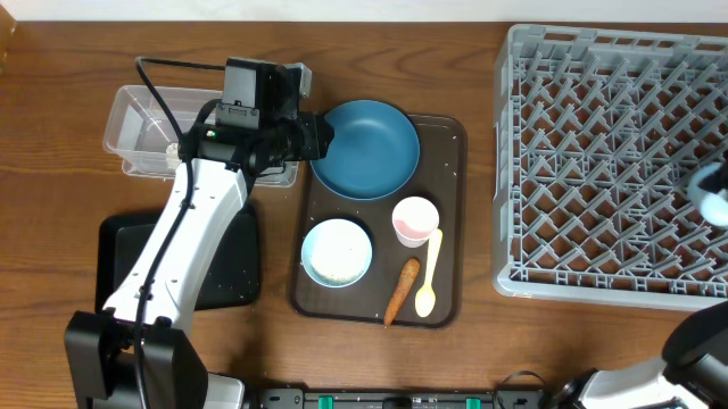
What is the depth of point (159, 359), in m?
0.405
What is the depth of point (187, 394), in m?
0.445
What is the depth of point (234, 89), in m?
0.581
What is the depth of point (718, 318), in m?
0.450
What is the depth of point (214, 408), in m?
0.605
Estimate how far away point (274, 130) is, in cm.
64.9
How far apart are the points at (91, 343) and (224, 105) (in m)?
0.291
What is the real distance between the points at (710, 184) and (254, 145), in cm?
58.8
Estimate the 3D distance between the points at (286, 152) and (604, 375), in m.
0.500
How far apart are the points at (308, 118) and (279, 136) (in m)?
0.057
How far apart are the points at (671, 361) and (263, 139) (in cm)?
46.8
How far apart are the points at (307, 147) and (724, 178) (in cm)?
53.4
